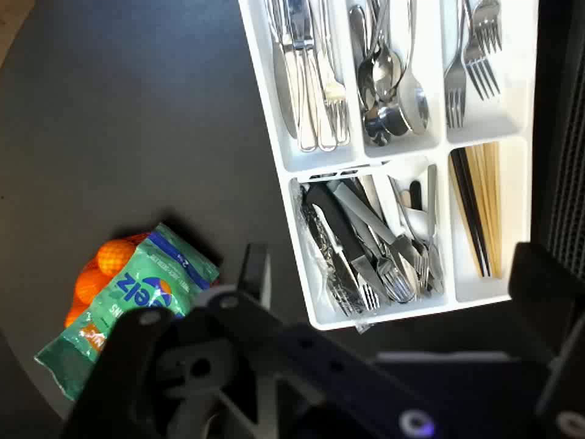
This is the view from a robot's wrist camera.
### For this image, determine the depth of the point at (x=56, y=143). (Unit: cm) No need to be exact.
Roughly 54 cm.

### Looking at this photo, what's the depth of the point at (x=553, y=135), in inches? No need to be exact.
Roughly 21 in.

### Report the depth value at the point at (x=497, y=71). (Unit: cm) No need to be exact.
Roughly 49 cm.

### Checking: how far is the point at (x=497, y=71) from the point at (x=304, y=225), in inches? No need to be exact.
Roughly 11 in.

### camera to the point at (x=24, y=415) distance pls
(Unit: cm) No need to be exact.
Roughly 110 cm.

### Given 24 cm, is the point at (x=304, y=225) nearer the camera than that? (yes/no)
No.

